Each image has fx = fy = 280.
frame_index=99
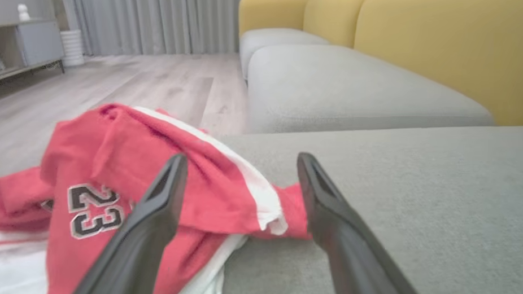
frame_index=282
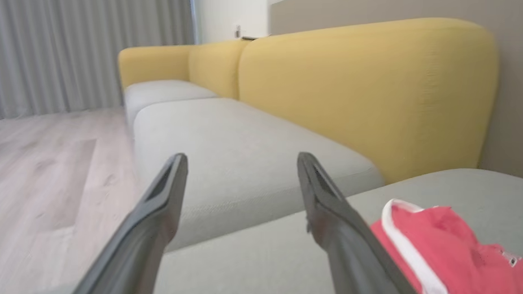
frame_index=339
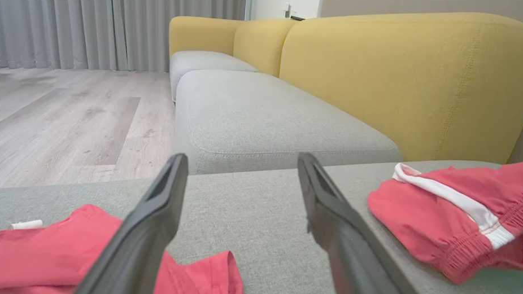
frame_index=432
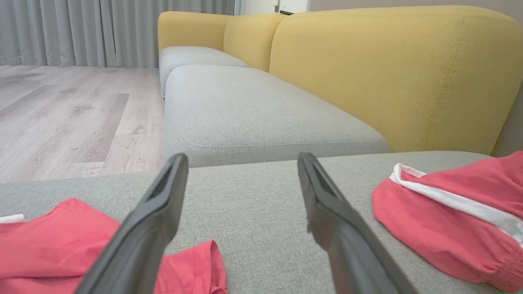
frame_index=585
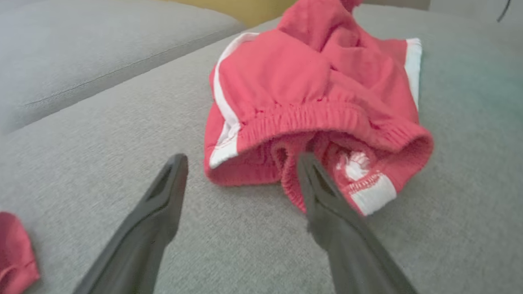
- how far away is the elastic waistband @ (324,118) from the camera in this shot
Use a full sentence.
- From the lens, the elastic waistband @ (324,118) is about 139 millimeters away.
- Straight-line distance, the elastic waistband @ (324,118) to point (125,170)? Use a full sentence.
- The Euclidean distance from the elastic waistband @ (324,118) to point (125,170) measures 153 millimeters.
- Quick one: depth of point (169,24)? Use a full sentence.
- In camera coordinates, point (169,24) has a depth of 598 millimeters.
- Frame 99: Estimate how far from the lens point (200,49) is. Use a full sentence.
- The camera's distance to point (200,49) comes out to 3484 millimeters.
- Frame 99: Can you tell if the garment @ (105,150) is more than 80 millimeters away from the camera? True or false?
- true
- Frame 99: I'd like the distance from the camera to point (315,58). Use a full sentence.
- The depth of point (315,58) is 1092 millimeters.
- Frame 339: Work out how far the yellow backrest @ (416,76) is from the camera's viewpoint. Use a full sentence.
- The yellow backrest @ (416,76) appears at a camera distance of 772 millimeters.
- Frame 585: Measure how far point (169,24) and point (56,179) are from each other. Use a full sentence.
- The Euclidean distance from point (169,24) to point (56,179) measures 503 millimeters.
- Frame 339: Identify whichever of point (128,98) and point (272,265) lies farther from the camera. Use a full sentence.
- As for point (128,98) and point (272,265), the farther away is point (128,98).
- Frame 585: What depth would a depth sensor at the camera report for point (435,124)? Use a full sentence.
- Point (435,124) is at a depth of 235 millimeters.
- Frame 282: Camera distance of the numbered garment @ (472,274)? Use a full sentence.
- The numbered garment @ (472,274) has a depth from the camera of 227 millimeters.
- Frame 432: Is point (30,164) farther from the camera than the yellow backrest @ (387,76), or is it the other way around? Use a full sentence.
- Seen from the camera, of point (30,164) and the yellow backrest @ (387,76) the further one is point (30,164).
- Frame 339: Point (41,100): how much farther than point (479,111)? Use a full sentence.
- Measured from the camera, point (41,100) sits behind point (479,111) by 1142 millimeters.
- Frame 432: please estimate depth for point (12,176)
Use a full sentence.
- The camera's distance to point (12,176) comes out to 929 millimeters.
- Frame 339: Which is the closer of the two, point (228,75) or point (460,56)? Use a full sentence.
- Of point (228,75) and point (460,56), nearest the camera position is point (460,56).
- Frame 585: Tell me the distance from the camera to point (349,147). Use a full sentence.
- Point (349,147) sits 155 millimeters from the camera.
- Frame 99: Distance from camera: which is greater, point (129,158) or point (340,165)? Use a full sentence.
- Out of point (129,158) and point (340,165), the one further from the camera is point (340,165).
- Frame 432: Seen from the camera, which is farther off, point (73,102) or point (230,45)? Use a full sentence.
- Between point (230,45) and point (73,102), the one that lies farther from the camera is point (230,45).
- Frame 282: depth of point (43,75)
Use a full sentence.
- Relative to the camera, point (43,75) sits at a depth of 2743 millimeters.
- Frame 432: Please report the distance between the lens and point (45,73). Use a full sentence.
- From the lens, point (45,73) is about 2509 millimeters away.
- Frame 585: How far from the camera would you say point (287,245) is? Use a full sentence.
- Point (287,245) is at a depth of 162 millimeters.
